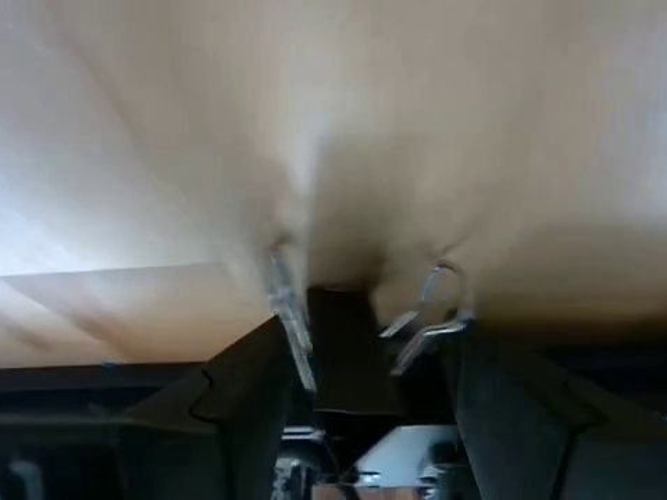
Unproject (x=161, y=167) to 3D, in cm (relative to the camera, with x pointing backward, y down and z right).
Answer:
(-6.3, -1.2, -2.4)

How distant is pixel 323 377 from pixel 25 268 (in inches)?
2.41

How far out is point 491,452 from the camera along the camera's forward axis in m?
0.080

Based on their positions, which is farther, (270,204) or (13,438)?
(270,204)

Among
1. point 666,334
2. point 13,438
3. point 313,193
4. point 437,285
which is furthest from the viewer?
point 666,334

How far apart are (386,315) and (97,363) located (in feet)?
0.290

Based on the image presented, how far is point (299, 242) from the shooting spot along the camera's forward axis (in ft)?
0.259

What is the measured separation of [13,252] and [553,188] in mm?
93

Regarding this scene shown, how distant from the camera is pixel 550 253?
0.271 ft

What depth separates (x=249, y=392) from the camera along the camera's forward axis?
6.5 centimetres

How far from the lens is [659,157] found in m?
0.062

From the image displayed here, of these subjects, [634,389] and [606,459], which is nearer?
[606,459]

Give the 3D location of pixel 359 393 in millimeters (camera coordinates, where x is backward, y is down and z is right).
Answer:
(-77, 25, 4)

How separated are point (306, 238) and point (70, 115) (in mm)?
39

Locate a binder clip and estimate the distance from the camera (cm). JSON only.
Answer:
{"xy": [352, 364], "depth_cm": 8.0}

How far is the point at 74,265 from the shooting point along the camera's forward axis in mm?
85

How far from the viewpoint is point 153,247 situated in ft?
0.262

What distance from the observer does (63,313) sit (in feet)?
0.339
